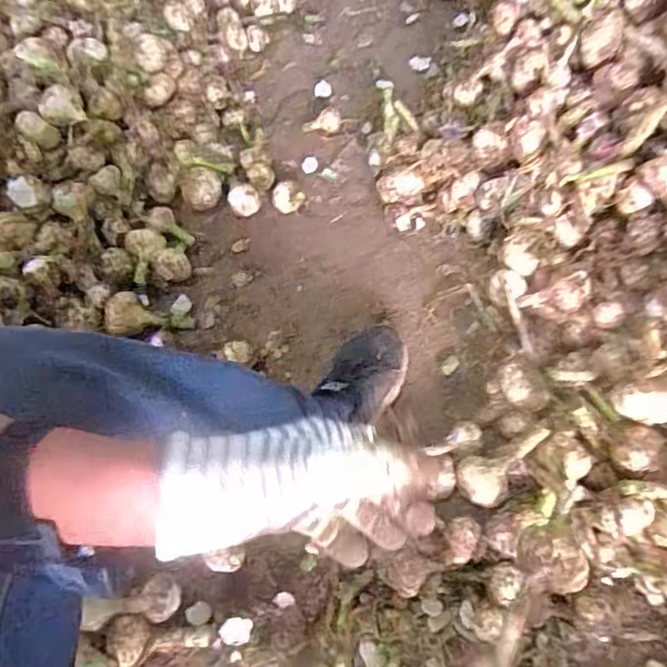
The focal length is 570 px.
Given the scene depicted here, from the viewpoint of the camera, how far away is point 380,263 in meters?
0.900

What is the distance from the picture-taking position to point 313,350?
836mm

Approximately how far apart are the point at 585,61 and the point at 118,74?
68.7 cm

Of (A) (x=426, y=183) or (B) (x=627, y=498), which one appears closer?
(B) (x=627, y=498)

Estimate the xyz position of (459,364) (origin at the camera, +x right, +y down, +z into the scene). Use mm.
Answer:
(180, 43, 797)

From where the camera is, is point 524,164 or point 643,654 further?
point 524,164

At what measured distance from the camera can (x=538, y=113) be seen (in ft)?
2.330

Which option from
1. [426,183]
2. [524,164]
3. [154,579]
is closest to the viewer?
[154,579]

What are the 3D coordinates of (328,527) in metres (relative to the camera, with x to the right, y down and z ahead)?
(-0.003, 0.121, 0.357)

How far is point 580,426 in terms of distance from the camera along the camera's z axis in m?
0.637

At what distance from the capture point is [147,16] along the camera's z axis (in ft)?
3.555

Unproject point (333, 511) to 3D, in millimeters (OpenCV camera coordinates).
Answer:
(1, 111, 358)

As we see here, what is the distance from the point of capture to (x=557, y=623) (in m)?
0.617

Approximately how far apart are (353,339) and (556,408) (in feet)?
0.954

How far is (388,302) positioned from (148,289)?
0.360m

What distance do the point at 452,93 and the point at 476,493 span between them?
0.620 metres

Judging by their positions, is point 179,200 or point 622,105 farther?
point 179,200

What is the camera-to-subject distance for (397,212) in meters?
0.903

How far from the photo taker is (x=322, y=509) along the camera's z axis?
1.168ft

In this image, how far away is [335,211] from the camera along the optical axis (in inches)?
37.73

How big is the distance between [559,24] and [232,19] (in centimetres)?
65.4

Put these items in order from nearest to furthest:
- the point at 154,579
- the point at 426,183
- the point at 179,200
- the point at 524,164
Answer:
the point at 154,579 < the point at 524,164 < the point at 426,183 < the point at 179,200

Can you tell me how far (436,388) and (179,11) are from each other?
2.706 ft
